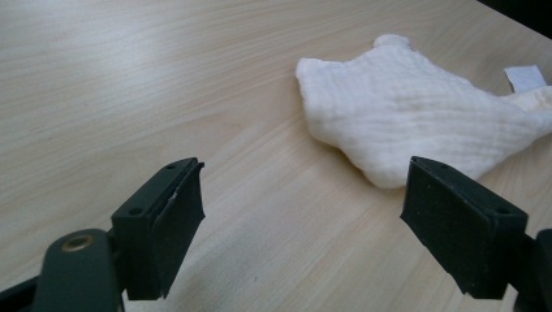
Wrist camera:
Prompt: I'd like to know which is nearer the camera: the point at <81, 159> or the point at <104, 74>.
Response: point at <81, 159>

Prompt: Distance of the point at <208, 228> from the lens? Report lengths in centimeters. Roughly is fine. Leave out the unit.
Response: 15

Prompt: What's the depth of the point at <383, 180> in this frame? Report lengths in centimeters. Roughly is fine. Leave out the unit.
Response: 18

Prompt: Does the camera see the point at <369, 251> at a greater distance than the point at <348, 115>?
Response: No.

Prompt: Depth to the point at <46, 189>, please. Report lengths in centimeters. Roughly is fine. Leave out the unit.
Response: 14

